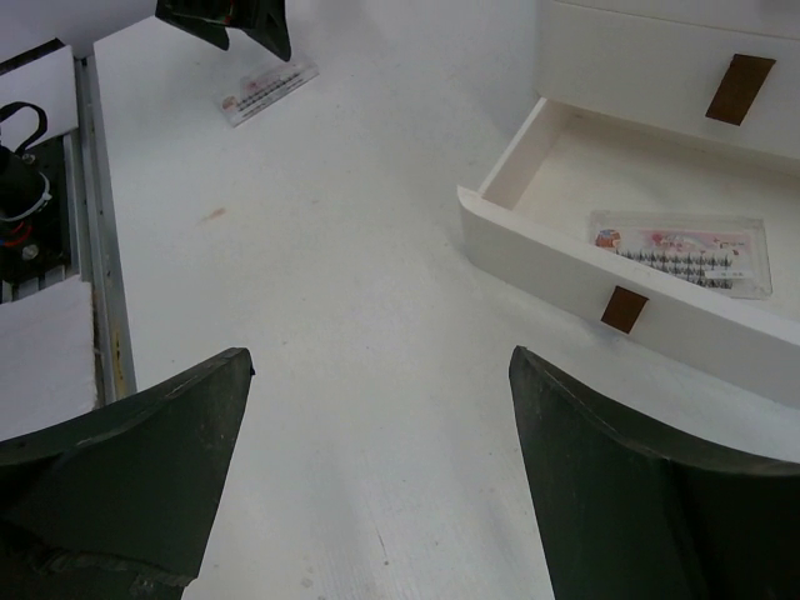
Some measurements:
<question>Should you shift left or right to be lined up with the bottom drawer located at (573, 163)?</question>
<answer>Right, no doubt.</answer>
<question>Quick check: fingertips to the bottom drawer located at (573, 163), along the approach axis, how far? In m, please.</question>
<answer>0.284 m.</answer>
